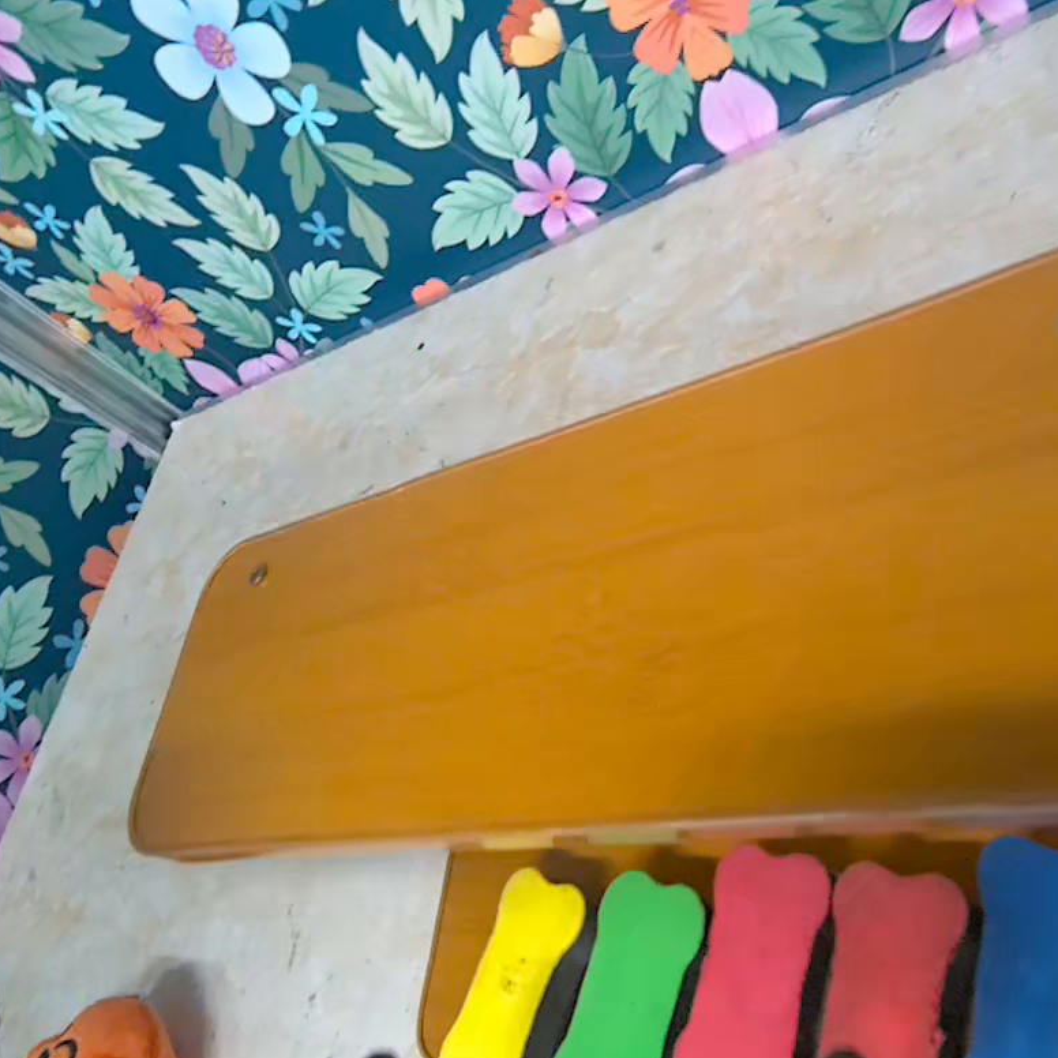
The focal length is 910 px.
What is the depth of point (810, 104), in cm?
49.8
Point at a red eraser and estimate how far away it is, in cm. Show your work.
Pixel: (772, 890)
Opposite edges: (699, 981), (802, 999)
Size in the image = sqrt((802 - 699)^2 + (999 - 981)^2) = 105 px
Actual size ≈ 3.0 cm
Distance = focal length * actual size / size in the image = 910 * 3.0 / 105 = 26.0 cm
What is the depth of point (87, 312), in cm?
76.4
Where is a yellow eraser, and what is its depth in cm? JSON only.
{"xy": [507, 1027], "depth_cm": 30.1}
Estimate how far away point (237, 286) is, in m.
0.705
